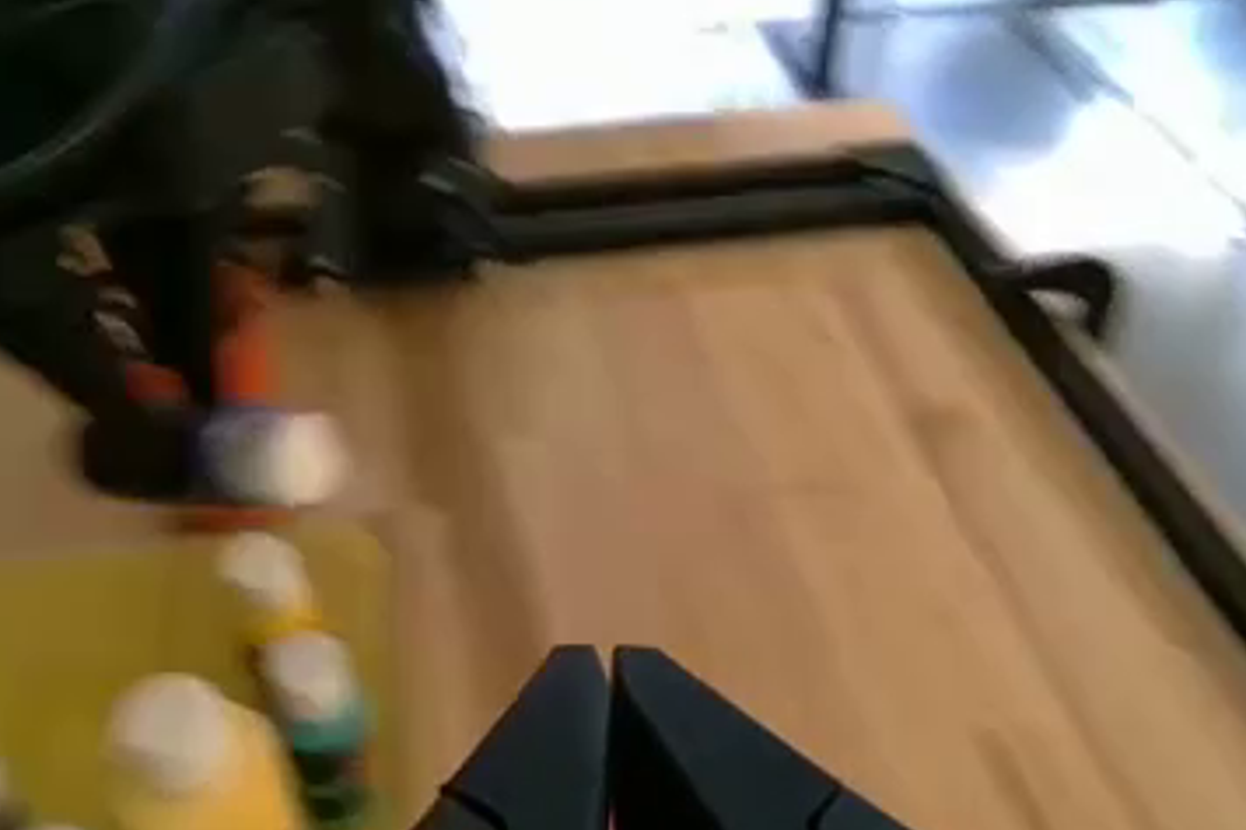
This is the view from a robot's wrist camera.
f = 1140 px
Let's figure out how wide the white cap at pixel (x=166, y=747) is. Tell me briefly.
3.5 cm

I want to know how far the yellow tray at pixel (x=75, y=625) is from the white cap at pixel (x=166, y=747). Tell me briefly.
Roughly 26.7 cm.

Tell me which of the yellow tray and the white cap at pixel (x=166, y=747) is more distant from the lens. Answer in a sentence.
The farther one is the yellow tray.

